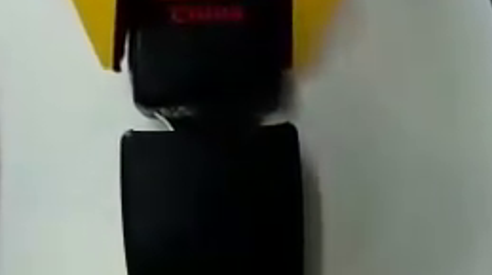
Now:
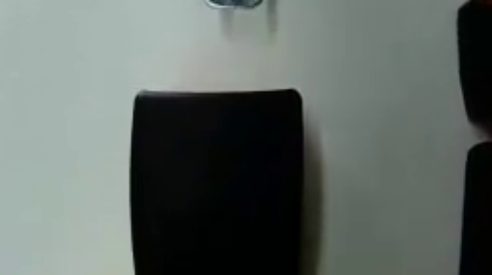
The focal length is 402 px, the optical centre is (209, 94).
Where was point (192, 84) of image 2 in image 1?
out of view
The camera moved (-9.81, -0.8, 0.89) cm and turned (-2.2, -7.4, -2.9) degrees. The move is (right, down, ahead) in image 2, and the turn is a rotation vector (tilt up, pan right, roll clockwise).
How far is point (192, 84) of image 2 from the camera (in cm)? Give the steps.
In image 1: out of view, so can't triangulate
Depth by eye ≈ 14.8 cm
